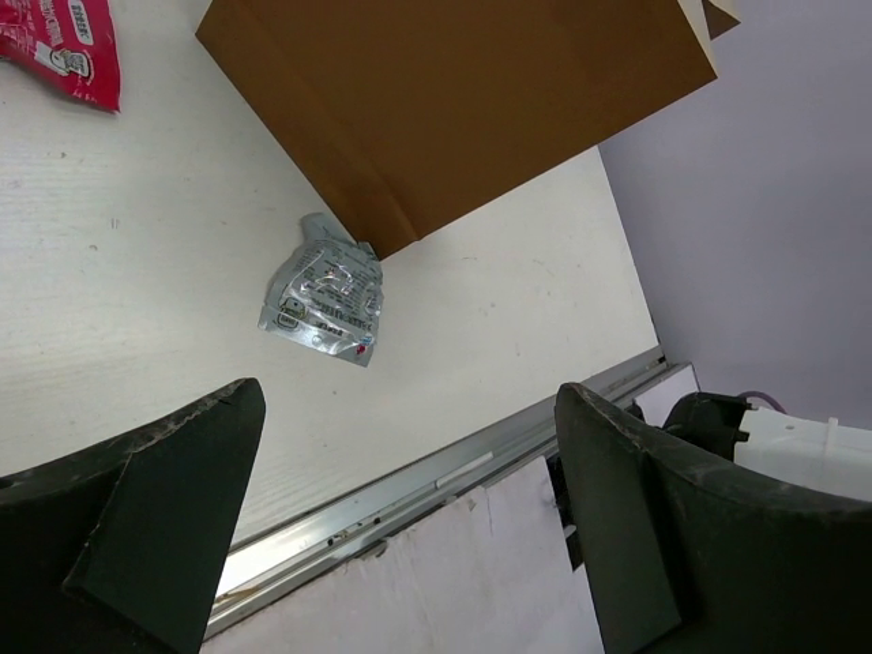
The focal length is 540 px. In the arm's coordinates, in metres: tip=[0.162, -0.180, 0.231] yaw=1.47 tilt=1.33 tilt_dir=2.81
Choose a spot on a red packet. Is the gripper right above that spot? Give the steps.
Red packet: pixel (61, 40)
Spot straight below the gripper: (155, 457)
Gap right in the picture: about -0.096 m
Gap up in the picture: about 0.221 m
Picture right, in the arm's axes = (cos(yaw), sin(yaw)) = (cos(1.47), sin(1.47)) = (0.101, 0.995)
Picture up, in the arm's axes = (-sin(yaw), cos(yaw)) = (-0.995, 0.101)
Move = gap right * picture right + gap up * picture up = -0.096 * (0.101, 0.995) + 0.221 * (-0.995, 0.101) = (-0.230, -0.073) m
Goal = tip + move = (0.162, -0.180) + (-0.230, -0.073) = (-0.068, -0.253) m
Distance to move = sqrt((-0.230)^2 + (-0.073)^2) = 0.241 m
Lined up (within 0.02 m)? 0.241 >= 0.02, so no
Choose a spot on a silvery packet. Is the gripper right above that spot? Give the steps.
Silvery packet: pixel (322, 305)
Spot straight below the gripper: (155, 457)
Gap right in the picture: about 0.091 m
Gap up in the picture: about 0.115 m
Picture right, in the arm's axes = (cos(yaw), sin(yaw)) = (cos(1.47), sin(1.47)) = (0.101, 0.995)
Picture up, in the arm's axes = (-sin(yaw), cos(yaw)) = (-0.995, 0.101)
Move = gap right * picture right + gap up * picture up = 0.091 * (0.101, 0.995) + 0.115 * (-0.995, 0.101) = (-0.105, 0.102) m
Goal = tip + move = (0.162, -0.180) + (-0.105, 0.102) = (0.057, -0.078) m
Distance to move = sqrt((-0.105)^2 + 0.102^2) = 0.146 m
Lined up (within 0.02 m)? 0.146 >= 0.02, so no
